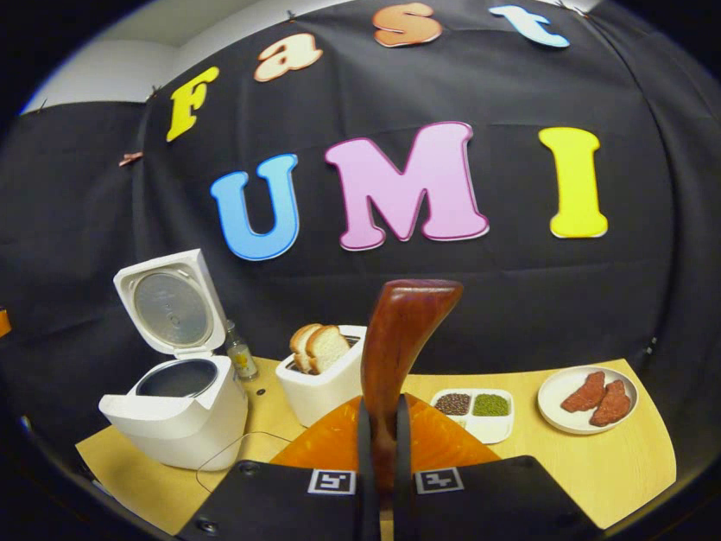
what's the gap in depth from the spoon at <402, 334> to the white toaster at <325, 377>
Reply in plain English.
Roughly 0.295 m farther from the camera.
In terms of depth, which comes first from the camera: the small bottle at <242, 356> or the cooker at <177, 408>? Reply in plain English.
Looks like the cooker.
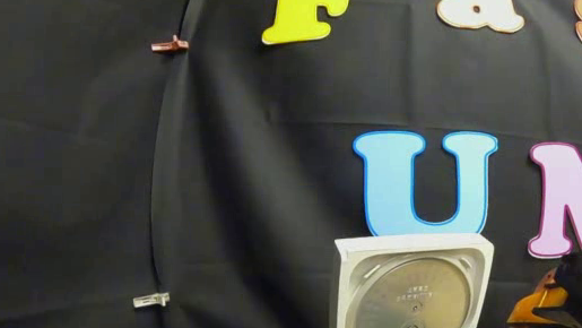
what's the gap in depth from point <83, 235> to point <198, 265>
Reply in plain English.
Roughly 0.184 m farther from the camera.
In terms of depth, which comes first from the camera: point <164, 58> or point <488, 124>? Reply in plain English.
Looks like point <488, 124>.
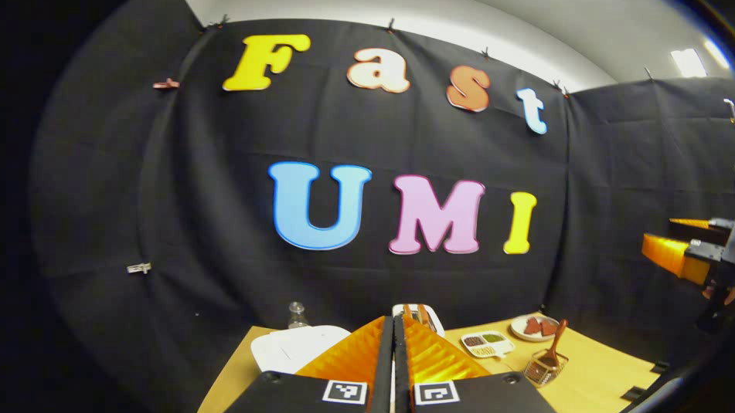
In terms of depth, which comes first from the camera: point <520, 365> or point <525, 308>? Reply in plain English.
Looks like point <520, 365>.
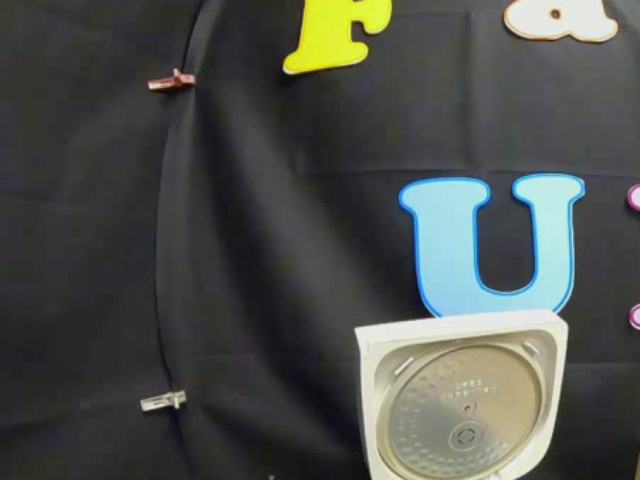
In terms of depth, which comes first from the camera: point <155, 206> or point <453, 94>? Reply in plain English.
Looks like point <453, 94>.
